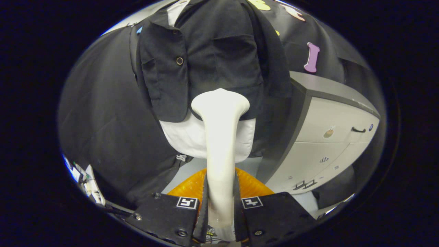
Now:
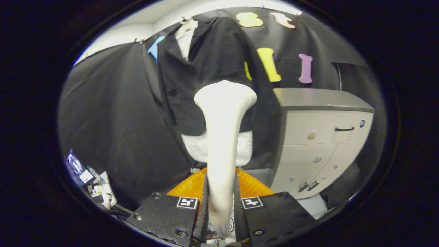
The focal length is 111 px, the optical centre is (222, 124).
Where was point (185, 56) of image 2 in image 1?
[172, 23]
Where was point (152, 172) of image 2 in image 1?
[135, 162]
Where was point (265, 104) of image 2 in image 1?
[278, 84]
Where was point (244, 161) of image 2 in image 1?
[241, 158]
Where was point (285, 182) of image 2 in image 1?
[283, 179]
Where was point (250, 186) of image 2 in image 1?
on the gripper
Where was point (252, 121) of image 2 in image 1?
[257, 105]
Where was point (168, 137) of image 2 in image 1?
[151, 121]
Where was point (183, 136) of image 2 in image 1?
[161, 122]
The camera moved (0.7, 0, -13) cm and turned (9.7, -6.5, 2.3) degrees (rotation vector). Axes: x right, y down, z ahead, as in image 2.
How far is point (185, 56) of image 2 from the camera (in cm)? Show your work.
In image 1: (172, 23)
Lens distortion: too large to triangulate
Depth by eye ≈ 34.6 cm
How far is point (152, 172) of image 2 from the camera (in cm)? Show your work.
In image 1: (135, 162)
Lens distortion: too large to triangulate
Depth by eye ≈ 94.6 cm
